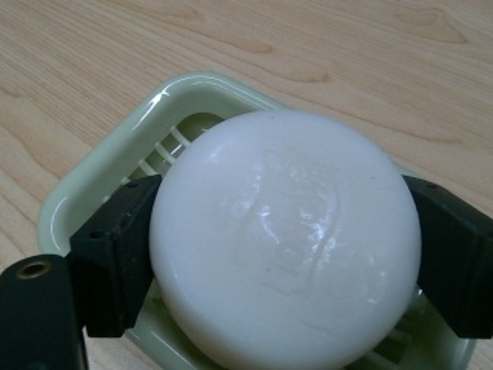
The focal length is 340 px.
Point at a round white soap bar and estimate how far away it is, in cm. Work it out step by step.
Location: (284, 228)
Edge pixels: (150, 240), (419, 240)
Size in pixels = 419 - 150 = 269 px
Physical size ~ 6.0 cm
Depth = focal length * physical size / size in pixels = 340 * 6.0 / 269 = 7.6 cm
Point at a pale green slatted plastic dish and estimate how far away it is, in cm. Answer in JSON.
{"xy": [202, 97], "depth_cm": 12.4}
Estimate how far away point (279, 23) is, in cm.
18.0
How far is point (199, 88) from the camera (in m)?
0.122
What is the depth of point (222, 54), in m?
0.171
